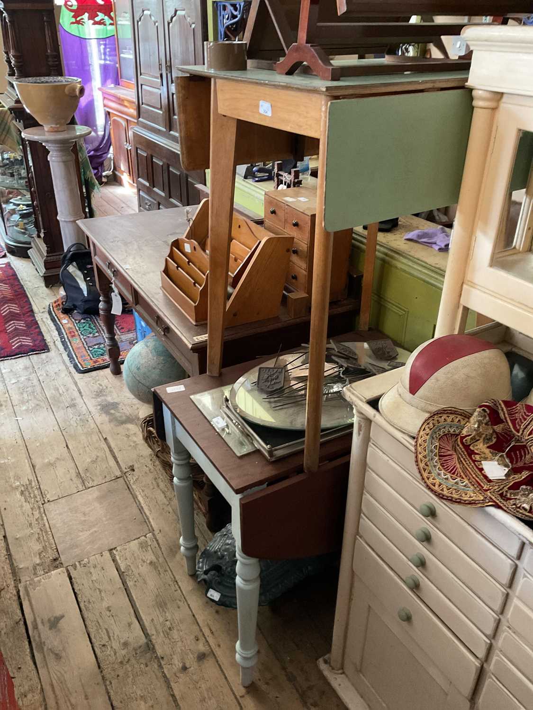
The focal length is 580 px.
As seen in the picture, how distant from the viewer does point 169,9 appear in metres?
3.33

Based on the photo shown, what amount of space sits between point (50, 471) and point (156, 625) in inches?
39.3

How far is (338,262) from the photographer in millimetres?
2027

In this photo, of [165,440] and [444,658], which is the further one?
[165,440]

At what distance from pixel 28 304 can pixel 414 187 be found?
3683mm

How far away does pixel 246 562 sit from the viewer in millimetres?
1552

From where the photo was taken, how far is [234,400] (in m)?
1.66

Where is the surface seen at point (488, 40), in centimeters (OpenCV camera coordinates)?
(39, -55, 102)

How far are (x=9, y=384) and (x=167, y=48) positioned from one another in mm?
2193

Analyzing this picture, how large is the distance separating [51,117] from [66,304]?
126 centimetres

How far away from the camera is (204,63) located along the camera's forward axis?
304 centimetres

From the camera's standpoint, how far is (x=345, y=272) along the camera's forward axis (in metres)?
2.09

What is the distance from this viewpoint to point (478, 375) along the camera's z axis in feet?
3.84

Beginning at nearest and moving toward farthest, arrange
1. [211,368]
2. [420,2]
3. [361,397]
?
[420,2] < [361,397] < [211,368]

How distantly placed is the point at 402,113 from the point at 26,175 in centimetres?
452

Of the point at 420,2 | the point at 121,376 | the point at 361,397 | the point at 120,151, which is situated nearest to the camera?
the point at 420,2

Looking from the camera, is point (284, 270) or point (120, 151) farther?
point (120, 151)

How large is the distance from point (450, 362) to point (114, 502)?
5.82 ft

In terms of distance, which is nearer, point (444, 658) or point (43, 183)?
point (444, 658)

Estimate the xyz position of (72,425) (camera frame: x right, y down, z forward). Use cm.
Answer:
(-99, 36, 297)

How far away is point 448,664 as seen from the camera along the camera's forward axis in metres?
1.27

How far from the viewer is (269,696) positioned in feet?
5.88

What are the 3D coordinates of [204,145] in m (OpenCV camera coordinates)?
(-0.18, -0.61, 1.69)
